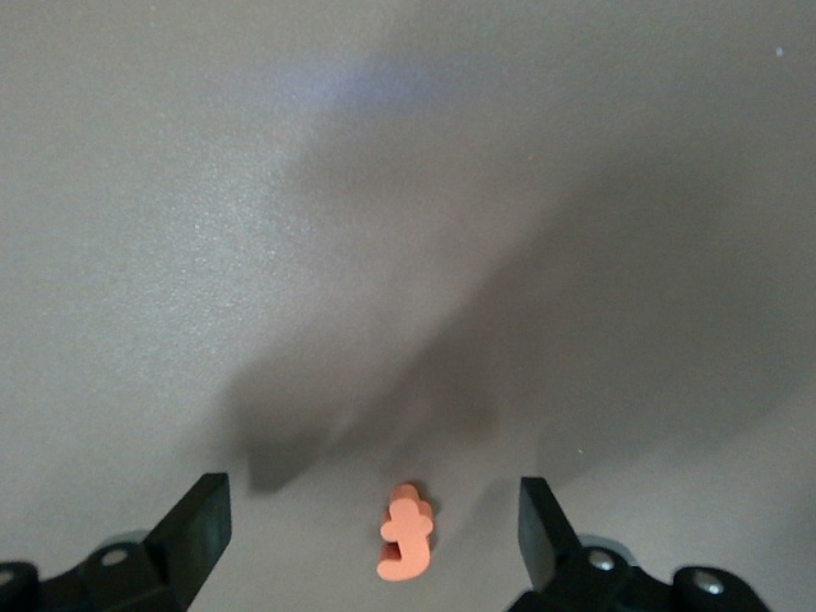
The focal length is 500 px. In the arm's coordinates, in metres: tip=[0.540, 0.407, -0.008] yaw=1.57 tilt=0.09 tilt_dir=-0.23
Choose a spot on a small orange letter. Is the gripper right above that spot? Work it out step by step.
Small orange letter: at (406, 528)
Where the gripper would land: (378, 487)
Gap right in the image ≈ 0.010 m
Gap up in the image ≈ -0.007 m
Image right, in the arm's axes = (cos(yaw), sin(yaw)) = (cos(1.57), sin(1.57)) = (0.001, 1.000)
Image up, in the arm's axes = (-sin(yaw), cos(yaw)) = (-1.000, 0.001)
Move = gap right × image right + gap up × image up = 0.010 × (0.001, 1.000) + (-0.007) × (-1.000, 0.001) = (0.007, 0.010) m
New position = tip + move = (0.540, 0.407) + (0.007, 0.010) = (0.547, 0.417) m
Distance to move = √(0.007² + 0.010²) = 0.012 m
Lined up (within 0.02 m)? 0.012 < 0.02, so yes
